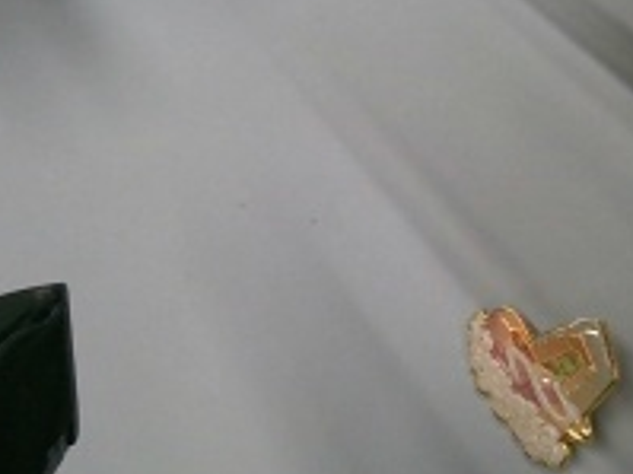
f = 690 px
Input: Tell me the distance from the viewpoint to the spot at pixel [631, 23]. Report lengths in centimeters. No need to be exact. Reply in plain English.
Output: Approximately 19 centimeters.
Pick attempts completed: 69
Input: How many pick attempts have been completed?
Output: 69 pick attempts have been completed.
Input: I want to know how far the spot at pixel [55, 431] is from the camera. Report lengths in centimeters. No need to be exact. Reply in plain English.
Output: About 7 centimeters from the camera.
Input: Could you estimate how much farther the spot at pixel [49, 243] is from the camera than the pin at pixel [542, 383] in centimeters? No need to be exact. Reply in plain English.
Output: 6 centimeters more distance.
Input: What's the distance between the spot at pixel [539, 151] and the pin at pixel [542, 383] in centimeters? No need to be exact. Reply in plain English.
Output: It's about 7 centimeters.
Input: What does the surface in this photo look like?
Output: Plain, smooth and light grey
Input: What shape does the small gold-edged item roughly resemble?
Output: An irregular heart or V shape
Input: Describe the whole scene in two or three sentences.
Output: A small gold-edged ornament with pink, cream and orange areas lies at the lower right on a plain grey surface. A dark object, probably part of the gripper, pokes in at the lower left. The rest of the surface is mostly bare, with soft shadows and a couple of tiny specks.
